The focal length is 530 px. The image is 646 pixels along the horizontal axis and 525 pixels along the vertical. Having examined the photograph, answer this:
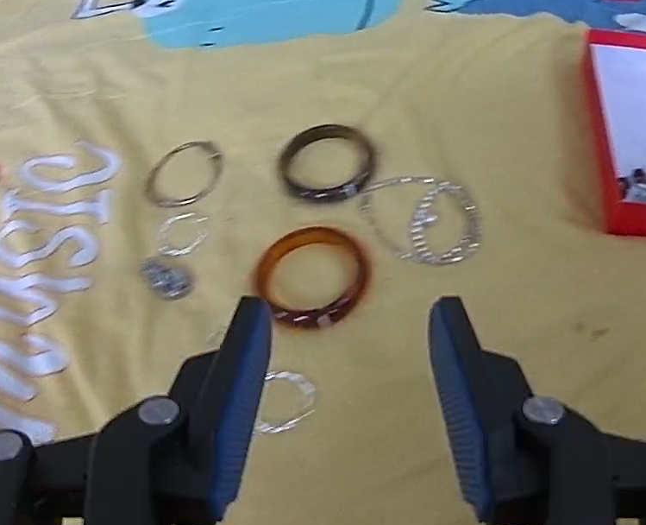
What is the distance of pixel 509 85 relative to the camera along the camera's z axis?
0.427 metres

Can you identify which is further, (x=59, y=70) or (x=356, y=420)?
(x=59, y=70)

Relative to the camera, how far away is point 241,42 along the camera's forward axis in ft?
1.727

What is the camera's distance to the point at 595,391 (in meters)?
0.272

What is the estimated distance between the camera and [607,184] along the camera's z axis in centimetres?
33.3

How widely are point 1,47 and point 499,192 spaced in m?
0.722

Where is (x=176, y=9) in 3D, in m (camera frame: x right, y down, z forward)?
(-0.193, -0.315, 0.603)

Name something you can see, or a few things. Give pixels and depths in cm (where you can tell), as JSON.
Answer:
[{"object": "dark bangle", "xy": [329, 163]}, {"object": "amber bangle", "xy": [313, 278]}, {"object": "bedspread", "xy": [272, 75], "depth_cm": 48.1}]

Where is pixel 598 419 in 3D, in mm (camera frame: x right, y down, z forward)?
(153, 95, 263)

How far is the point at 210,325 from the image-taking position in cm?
34.3

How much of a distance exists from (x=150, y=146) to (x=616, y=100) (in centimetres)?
42.5

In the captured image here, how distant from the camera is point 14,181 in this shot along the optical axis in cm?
44.8

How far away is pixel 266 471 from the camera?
0.277 m

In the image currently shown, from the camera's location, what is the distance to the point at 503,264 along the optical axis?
334mm

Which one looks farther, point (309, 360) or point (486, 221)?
point (486, 221)

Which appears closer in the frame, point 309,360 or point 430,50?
point 309,360

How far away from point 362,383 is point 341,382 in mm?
12
